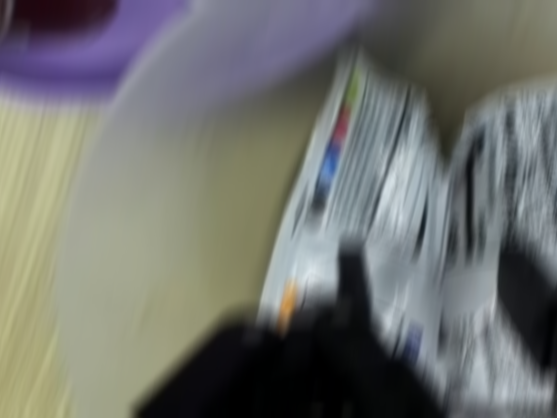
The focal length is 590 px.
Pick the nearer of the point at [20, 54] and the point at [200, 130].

point at [200, 130]

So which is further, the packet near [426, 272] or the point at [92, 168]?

packet near [426, 272]

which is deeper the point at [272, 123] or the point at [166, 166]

point at [272, 123]

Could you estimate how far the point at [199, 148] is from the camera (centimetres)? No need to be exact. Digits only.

18

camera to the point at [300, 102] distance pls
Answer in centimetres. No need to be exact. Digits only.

20

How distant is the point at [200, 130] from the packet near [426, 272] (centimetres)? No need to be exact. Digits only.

8

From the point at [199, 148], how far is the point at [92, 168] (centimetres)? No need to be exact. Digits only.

4

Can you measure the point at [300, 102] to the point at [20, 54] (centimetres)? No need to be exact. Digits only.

11

